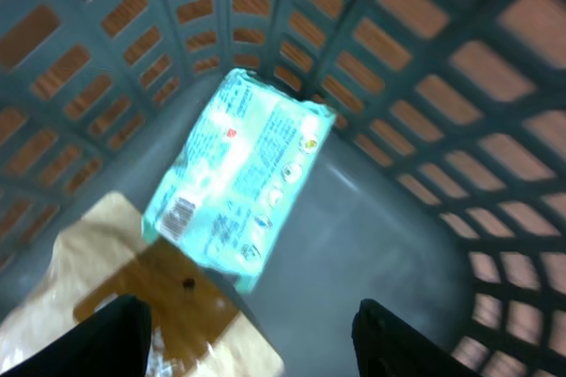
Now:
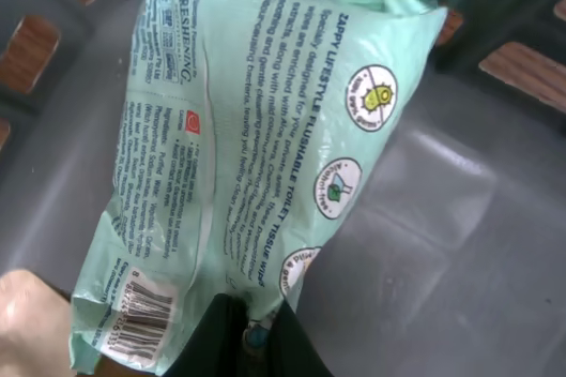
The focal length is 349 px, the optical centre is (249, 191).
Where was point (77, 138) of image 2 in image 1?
[167, 132]
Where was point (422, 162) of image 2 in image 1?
[329, 179]
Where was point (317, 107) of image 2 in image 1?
[288, 142]
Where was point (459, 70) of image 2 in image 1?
[347, 141]
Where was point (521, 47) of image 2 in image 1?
[365, 137]
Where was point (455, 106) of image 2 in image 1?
[346, 156]
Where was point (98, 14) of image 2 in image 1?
[197, 79]
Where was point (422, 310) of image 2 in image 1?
[318, 248]
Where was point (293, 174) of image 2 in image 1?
[275, 163]
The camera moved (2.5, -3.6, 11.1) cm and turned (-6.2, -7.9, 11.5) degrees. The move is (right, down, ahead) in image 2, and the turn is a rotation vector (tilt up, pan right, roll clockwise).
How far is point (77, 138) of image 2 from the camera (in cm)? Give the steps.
Same point in image 1: (167, 132)
Lens distortion: small
Without the rotation = (167, 132) rotated by (6.2, 7.9, -11.5) degrees = (201, 107)
Shift in x = 201 - 77 = 124 px
Pixels from centre = 201 - 249 = -48 px
Depth = (focal length * move right - pixels from centre * move ahead) / shift = (349 * 2.5 - (-48) * 11.1) / 124 = (872.5 - (-532.8)) / 124 = 1405.3 / 124 = 11.3 cm
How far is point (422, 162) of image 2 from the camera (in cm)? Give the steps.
Same point in image 1: (329, 179)
Lens distortion: small
Without the rotation = (329, 179) rotated by (6.2, 7.9, -11.5) degrees = (375, 118)
Shift in x = 375 - 422 = -47 px
Pixels from centre = 375 - 249 = 126 px
Depth = (focal length * move right - pixels from centre * move ahead) / shift = (349 * 2.5 - 126 * 11.1) / (-47) = (872.5 - 1398.6) / (-47) = -526.1 / (-47) = 11.2 cm
